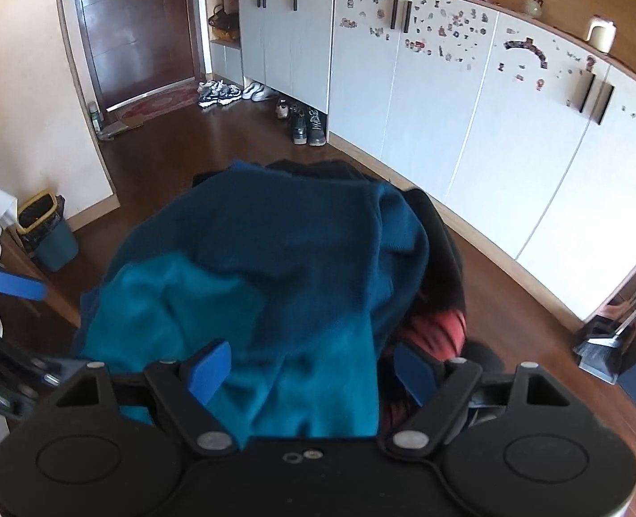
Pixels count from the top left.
Input: What's the range from the camera to the point at (428, 301) (centimetres)?
Output: Approximately 19.5 centimetres
Input: Who's farther from the camera here, the point at (494, 243) or the point at (309, 277)?
Output: The point at (494, 243)
Input: what is distance of the point at (370, 359) to the camera
(Unit: centimetres)
Output: Approximately 16.9 centimetres
Input: Say how far the point at (494, 243) is from the point at (173, 273). (Unit: centimetres)
Output: Approximately 136.4 centimetres
